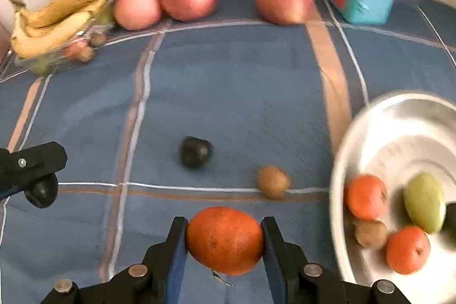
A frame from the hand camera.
How wide does the small brown fruit at (273, 182) measure? Tell me briefly.
Best guess: 27 millimeters.
Estimate how far from the lens the steel plate is. Tell me briefly.
Roughly 202 millimeters.
how far apart the steel plate at (406, 134) and the large green fruit at (424, 200)
Tell me briefly.
Somewhere around 82 millimeters.
